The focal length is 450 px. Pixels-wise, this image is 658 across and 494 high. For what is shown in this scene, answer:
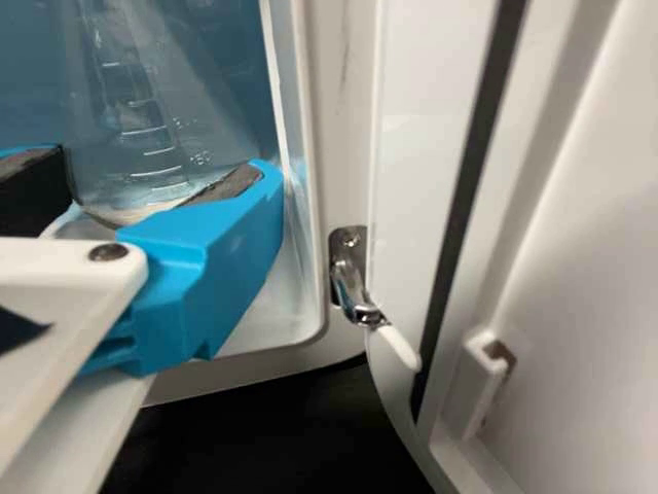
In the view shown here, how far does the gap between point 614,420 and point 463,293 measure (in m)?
0.030

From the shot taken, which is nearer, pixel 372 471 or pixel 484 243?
pixel 484 243

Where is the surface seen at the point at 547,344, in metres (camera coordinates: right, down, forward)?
(0.038, 0.017, 0.078)

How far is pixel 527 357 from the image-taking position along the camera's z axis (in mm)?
84

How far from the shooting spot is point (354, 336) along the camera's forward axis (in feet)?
0.531

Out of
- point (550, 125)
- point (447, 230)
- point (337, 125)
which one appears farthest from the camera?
point (337, 125)

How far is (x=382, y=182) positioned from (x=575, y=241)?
0.042 metres

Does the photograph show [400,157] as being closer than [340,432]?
Yes

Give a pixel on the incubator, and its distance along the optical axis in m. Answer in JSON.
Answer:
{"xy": [320, 103], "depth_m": 0.098}

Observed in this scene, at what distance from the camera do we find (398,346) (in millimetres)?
122

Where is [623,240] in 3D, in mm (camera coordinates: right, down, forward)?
(38, -1, 58)

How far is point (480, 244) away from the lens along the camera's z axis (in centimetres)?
7.3

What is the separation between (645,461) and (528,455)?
0.030 meters

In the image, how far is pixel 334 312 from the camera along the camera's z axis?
15.2cm

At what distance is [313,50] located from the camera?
9.0 cm

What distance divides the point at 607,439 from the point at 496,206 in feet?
0.143

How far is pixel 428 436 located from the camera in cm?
12.2

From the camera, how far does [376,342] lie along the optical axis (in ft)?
0.442
